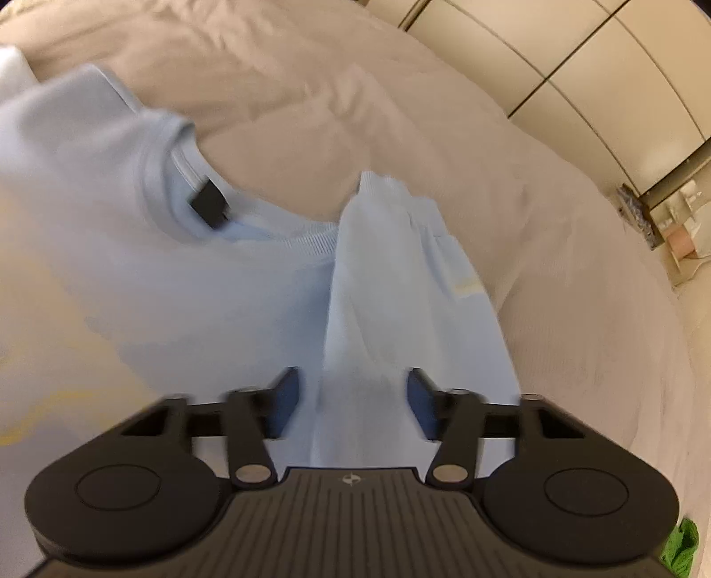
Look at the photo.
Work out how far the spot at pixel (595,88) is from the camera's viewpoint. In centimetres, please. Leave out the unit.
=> 107.2
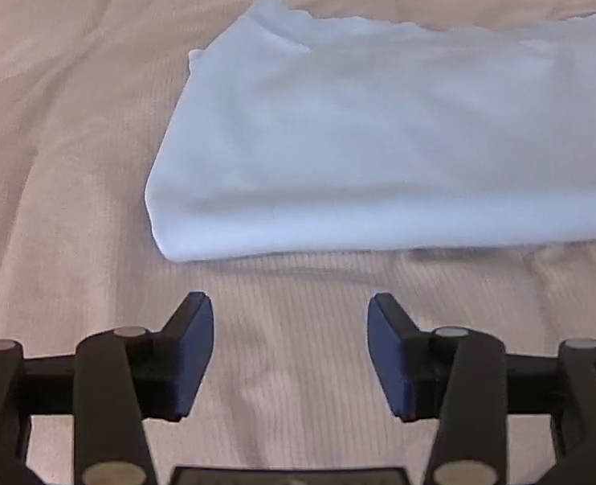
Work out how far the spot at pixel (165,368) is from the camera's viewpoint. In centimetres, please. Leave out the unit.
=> 9.8
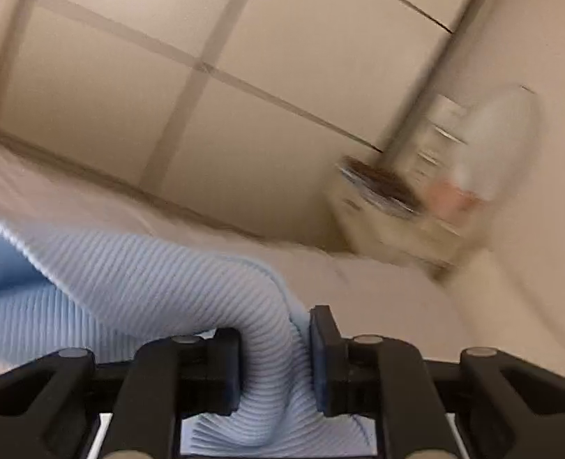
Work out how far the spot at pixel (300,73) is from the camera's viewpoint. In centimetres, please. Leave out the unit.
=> 203.4
